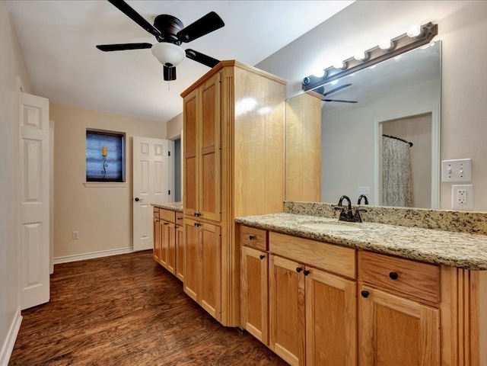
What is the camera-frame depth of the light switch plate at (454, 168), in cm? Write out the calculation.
Opposite edges: (441, 170), (471, 170)
Physical size across the line of sight ≈ 16.1 cm
Size in pixels = 471 - 441 = 30 px
Focal length ≈ 240 px
Depth = focal length * physical size / size in pixels = 240 * 16.1 / 30 = 128.8 cm
